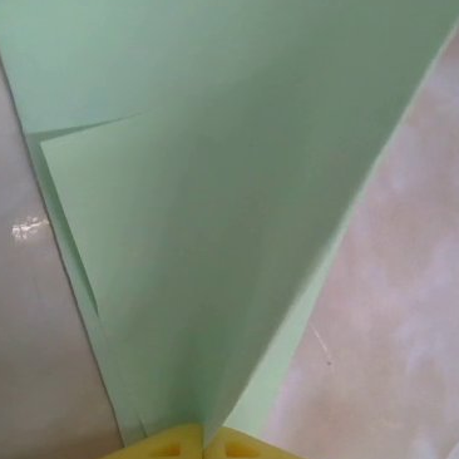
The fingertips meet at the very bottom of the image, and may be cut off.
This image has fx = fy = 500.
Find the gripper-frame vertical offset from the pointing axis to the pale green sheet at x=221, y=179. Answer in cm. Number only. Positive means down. -5
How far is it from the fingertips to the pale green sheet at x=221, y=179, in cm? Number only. 5
